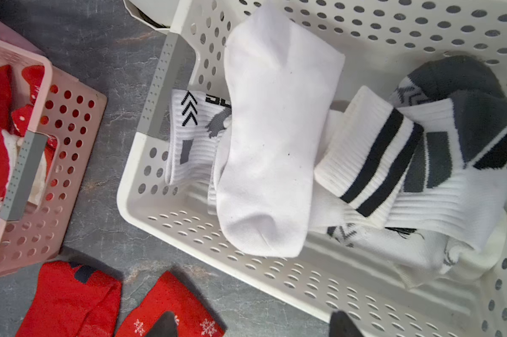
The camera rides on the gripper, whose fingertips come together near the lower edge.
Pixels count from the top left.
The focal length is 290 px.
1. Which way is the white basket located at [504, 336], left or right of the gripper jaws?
Right
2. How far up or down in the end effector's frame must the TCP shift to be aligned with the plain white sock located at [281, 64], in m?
Up by 0.058m
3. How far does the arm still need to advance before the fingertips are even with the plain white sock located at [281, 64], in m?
0.156m
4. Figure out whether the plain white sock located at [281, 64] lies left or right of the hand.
Right
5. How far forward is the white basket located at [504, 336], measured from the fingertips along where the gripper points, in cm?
5.6cm
